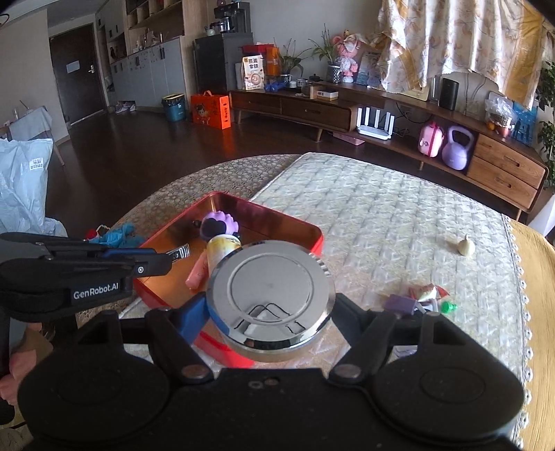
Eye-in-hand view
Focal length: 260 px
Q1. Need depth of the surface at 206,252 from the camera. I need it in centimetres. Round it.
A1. 34 cm.

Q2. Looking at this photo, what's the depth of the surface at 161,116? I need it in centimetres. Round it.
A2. 283 cm.

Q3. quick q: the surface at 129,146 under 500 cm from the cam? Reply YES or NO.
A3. YES.

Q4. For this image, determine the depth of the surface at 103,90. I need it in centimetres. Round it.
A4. 361 cm.

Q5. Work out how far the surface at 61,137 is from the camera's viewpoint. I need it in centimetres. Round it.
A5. 273 cm.

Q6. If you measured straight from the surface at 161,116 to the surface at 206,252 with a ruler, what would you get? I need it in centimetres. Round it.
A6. 322 cm.

